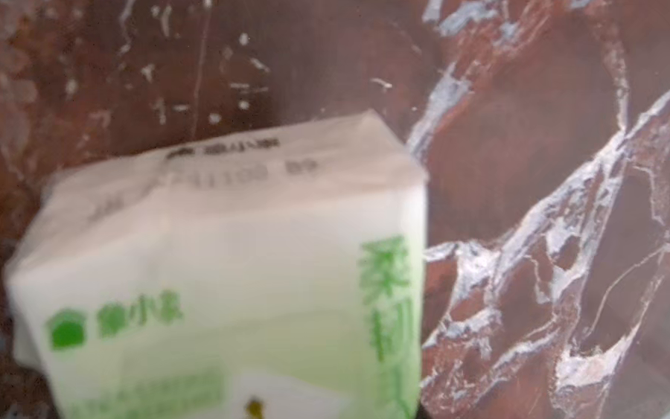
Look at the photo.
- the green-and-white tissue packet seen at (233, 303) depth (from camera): 0.06 m.
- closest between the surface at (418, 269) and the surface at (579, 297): The surface at (418, 269).
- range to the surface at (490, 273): 0.16 m.
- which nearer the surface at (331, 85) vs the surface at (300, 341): The surface at (300, 341).
